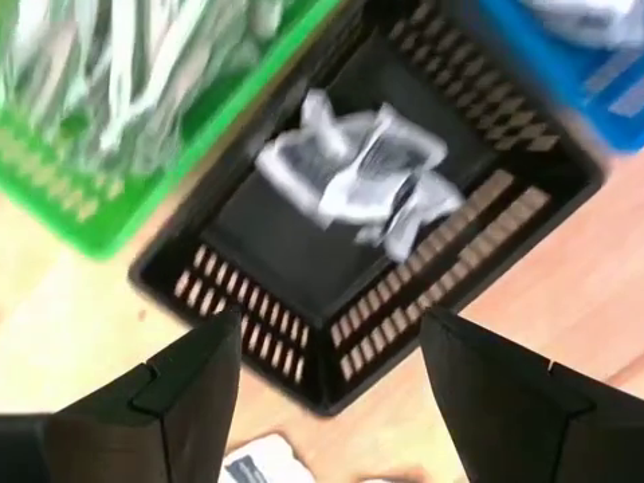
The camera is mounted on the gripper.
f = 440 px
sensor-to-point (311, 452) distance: 275 mm.
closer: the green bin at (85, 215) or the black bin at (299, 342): The green bin.
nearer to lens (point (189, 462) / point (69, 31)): Point (189, 462).
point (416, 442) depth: 275 mm.
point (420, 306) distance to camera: 194 mm.
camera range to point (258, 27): 168 mm.
